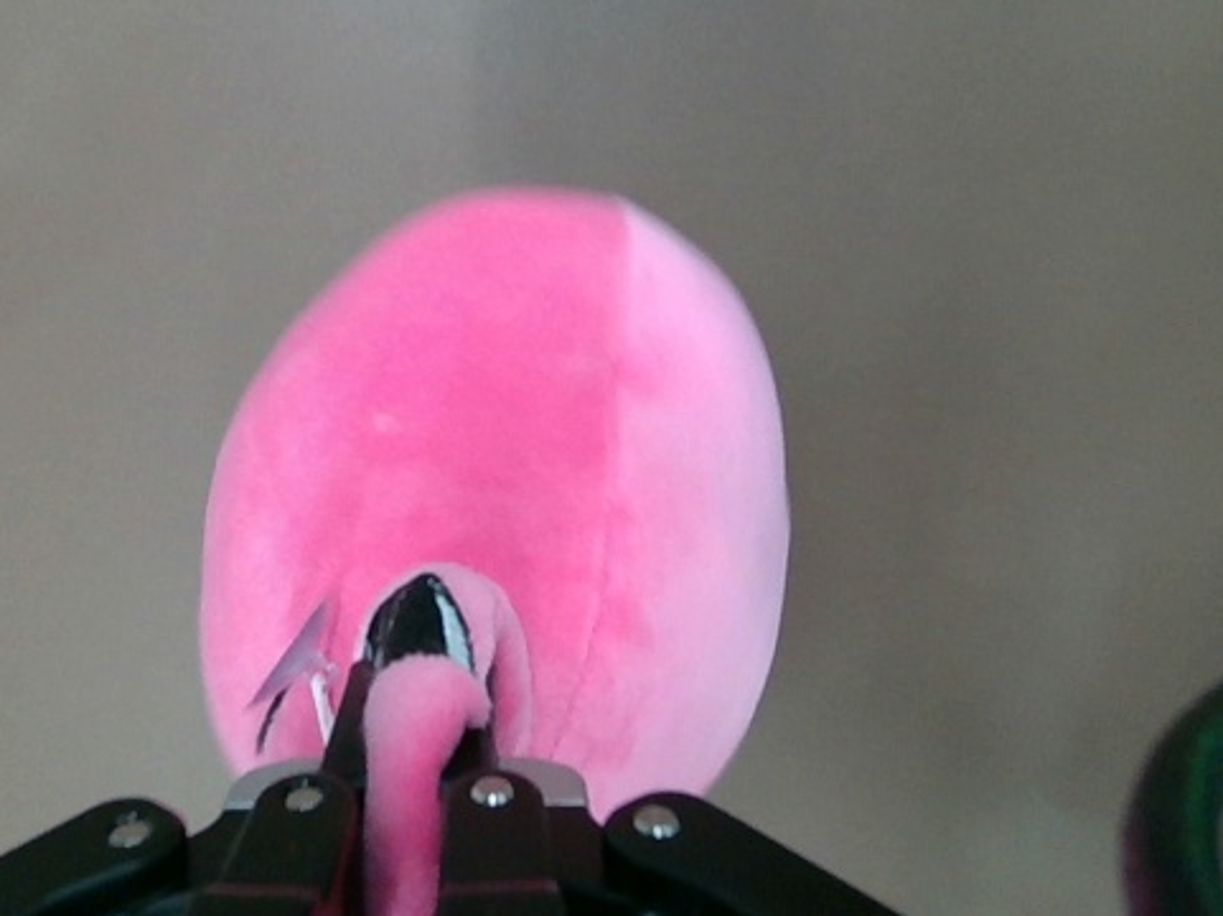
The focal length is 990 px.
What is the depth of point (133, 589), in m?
0.61
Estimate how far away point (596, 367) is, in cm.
20.9
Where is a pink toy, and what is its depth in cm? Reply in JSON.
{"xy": [522, 408], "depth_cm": 19.7}
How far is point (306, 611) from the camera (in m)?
0.17
